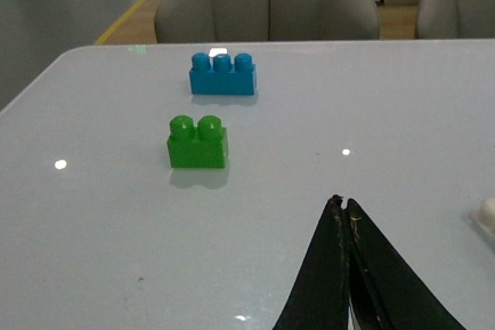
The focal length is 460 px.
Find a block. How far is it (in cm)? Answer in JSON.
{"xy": [218, 77], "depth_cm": 68.6}
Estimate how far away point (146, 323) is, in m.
0.368
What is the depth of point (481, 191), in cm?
49.9
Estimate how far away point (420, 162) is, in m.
0.549
